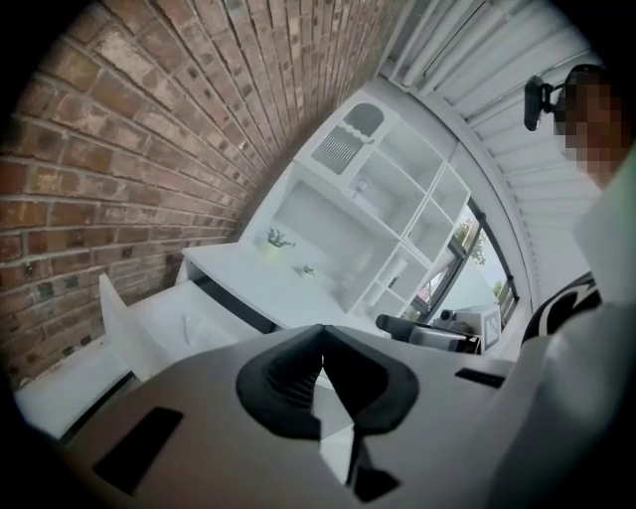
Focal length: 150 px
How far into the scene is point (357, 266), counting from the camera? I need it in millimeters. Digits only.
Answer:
1029
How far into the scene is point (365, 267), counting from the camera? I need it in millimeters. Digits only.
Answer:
985
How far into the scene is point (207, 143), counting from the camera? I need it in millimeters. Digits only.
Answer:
325
